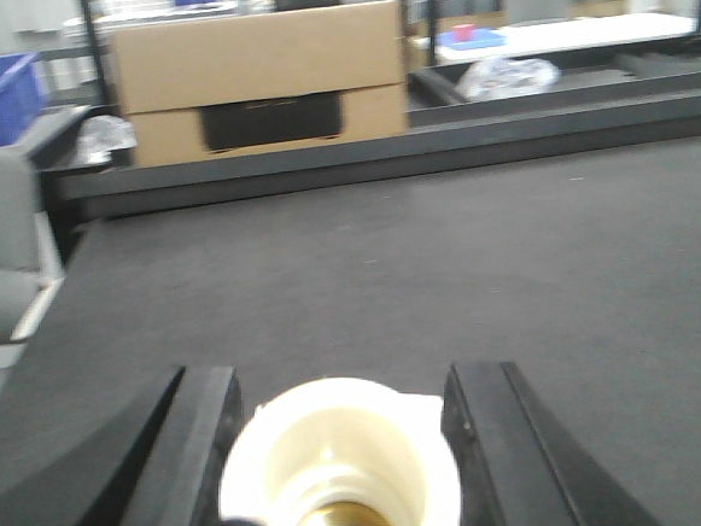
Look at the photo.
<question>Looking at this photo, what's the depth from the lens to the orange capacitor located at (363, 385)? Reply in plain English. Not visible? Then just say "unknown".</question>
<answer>unknown</answer>
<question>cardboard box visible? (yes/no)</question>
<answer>Yes</answer>
